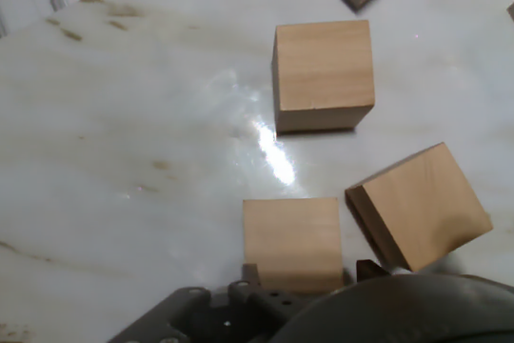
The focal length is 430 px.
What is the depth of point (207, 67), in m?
0.285
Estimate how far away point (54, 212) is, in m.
0.278
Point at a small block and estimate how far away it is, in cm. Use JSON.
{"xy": [419, 210], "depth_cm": 21.9}
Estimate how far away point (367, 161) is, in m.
0.272
